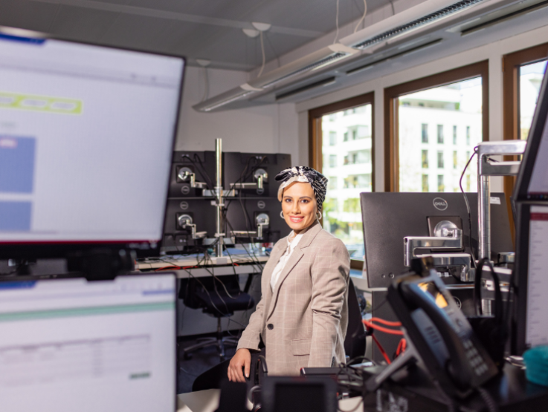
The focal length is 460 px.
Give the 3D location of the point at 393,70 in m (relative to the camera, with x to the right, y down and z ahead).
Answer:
(1.16, -1.32, 4.50)

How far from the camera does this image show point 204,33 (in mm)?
4633

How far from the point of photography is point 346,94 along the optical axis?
518 centimetres

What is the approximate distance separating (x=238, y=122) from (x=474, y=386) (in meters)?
5.57

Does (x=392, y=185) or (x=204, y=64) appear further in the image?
(x=204, y=64)

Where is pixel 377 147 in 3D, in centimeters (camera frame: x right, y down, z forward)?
(107, -61, 481)

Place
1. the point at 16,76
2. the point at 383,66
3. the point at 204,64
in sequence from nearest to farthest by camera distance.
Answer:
the point at 16,76 < the point at 383,66 < the point at 204,64

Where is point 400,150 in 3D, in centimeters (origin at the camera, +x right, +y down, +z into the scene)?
(128, -56, 469)

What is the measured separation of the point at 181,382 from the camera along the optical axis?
125 inches

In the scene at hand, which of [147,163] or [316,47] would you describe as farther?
[316,47]

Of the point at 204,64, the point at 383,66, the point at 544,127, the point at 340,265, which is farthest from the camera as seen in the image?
the point at 204,64

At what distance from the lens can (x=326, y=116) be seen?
5.78 metres

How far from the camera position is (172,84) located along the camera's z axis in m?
0.62

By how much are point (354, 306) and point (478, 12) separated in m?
2.23

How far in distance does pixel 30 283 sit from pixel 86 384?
150mm

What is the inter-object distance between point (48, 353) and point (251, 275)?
344cm

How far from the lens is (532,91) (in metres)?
3.41

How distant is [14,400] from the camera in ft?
1.91

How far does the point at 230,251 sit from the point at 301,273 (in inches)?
88.8

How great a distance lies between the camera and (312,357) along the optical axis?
62.4 inches

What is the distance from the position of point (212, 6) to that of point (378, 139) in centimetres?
208

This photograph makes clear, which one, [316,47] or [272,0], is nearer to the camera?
[272,0]

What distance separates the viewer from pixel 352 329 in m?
2.36
